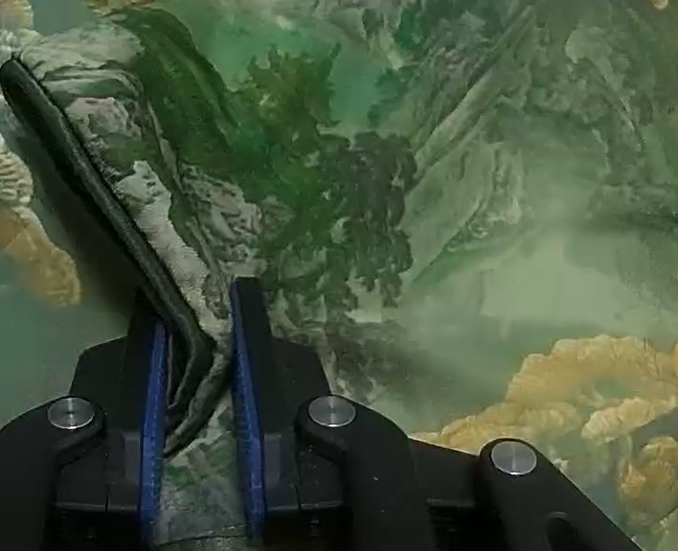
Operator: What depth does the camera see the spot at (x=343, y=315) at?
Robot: 0.109 m.
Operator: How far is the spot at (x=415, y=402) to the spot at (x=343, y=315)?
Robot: 0.021 m.
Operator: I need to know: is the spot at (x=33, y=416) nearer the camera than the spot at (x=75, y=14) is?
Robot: Yes.
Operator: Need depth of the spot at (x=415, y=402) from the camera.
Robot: 0.108 m.
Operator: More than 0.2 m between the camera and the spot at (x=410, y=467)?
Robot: No.
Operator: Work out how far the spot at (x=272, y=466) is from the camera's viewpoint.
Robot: 0.075 m.
